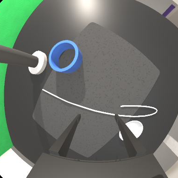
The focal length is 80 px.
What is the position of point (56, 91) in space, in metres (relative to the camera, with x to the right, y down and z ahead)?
(-0.112, 0.009, 0.262)

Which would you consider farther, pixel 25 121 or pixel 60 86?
pixel 25 121

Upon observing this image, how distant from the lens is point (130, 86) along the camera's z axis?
22.5 cm

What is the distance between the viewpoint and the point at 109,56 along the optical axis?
0.227 metres

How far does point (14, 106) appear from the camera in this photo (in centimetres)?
31.8

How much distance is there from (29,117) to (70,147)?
23.5 centimetres

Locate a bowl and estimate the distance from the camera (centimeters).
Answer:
[134, 128], 23.0 centimeters

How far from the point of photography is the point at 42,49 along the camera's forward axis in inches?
10.27

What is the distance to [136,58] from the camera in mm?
214

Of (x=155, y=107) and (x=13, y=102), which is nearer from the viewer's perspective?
(x=155, y=107)

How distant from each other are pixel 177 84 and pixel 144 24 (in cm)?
29.0

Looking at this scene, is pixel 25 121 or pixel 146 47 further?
pixel 25 121

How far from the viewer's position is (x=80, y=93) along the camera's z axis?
0.819ft

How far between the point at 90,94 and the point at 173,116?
387 mm

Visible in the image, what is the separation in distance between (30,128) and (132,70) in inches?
20.59

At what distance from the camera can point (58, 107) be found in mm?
266

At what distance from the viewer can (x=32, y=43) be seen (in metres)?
0.268

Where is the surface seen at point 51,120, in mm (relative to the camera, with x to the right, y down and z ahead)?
(-148, 122, 277)
